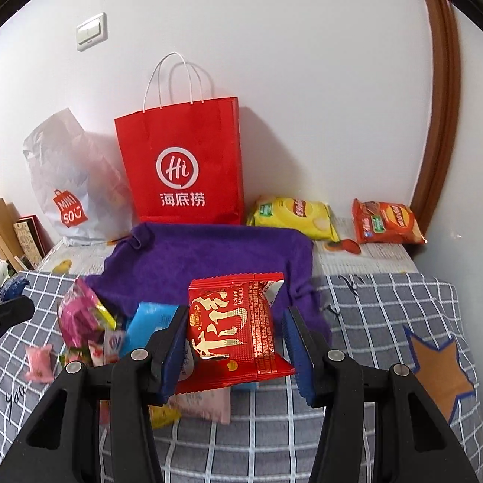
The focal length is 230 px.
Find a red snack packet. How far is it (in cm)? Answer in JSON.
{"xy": [233, 331], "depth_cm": 9.8}
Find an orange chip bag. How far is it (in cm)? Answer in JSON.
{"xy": [386, 223], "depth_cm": 43.3}
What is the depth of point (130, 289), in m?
0.350
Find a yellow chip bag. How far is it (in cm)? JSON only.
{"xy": [293, 216], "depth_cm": 45.3}
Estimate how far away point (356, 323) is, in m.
0.288
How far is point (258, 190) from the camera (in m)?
0.515
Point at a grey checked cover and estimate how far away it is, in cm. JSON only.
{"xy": [382, 320], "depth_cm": 28.8}
